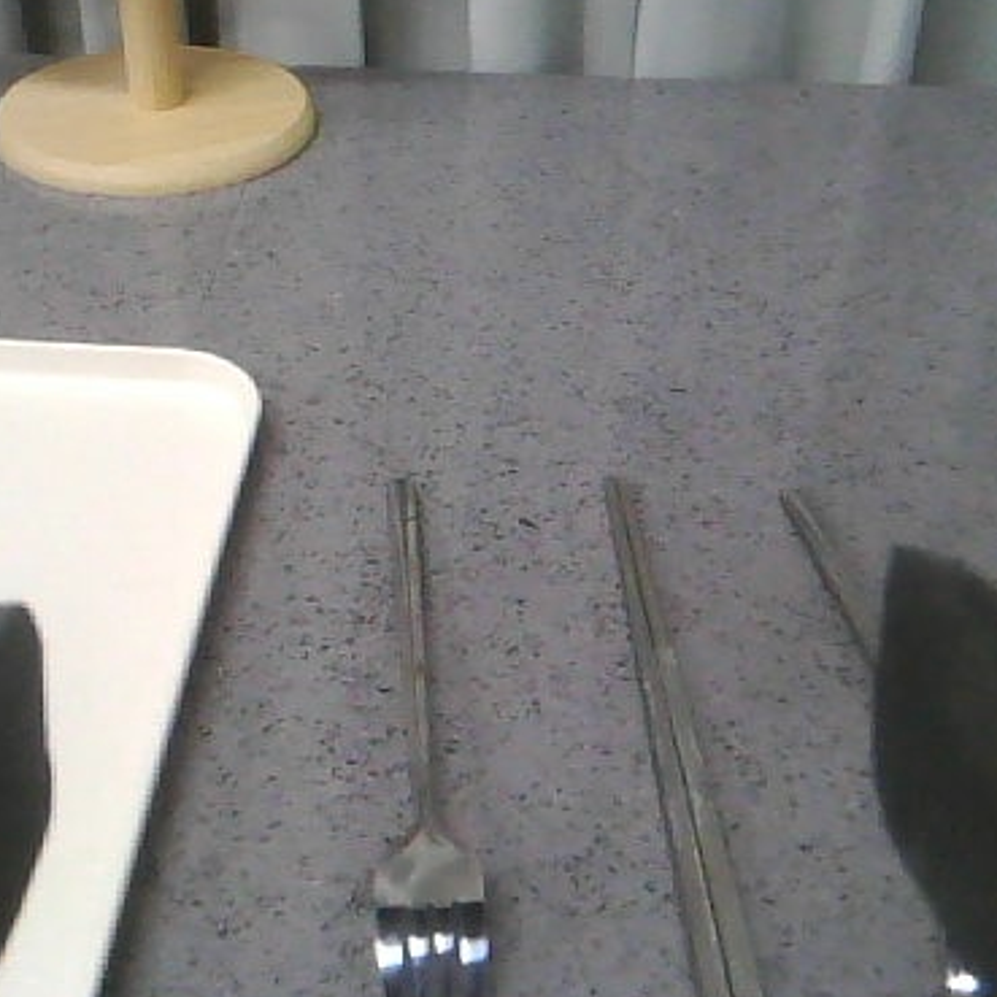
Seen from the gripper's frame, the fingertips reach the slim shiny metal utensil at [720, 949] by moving 0.06 m to the right, 0.16 m down and 0.13 m forward.
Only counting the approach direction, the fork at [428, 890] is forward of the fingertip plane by 0.13 m.
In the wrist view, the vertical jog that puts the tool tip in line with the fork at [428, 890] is 0.15 m down.
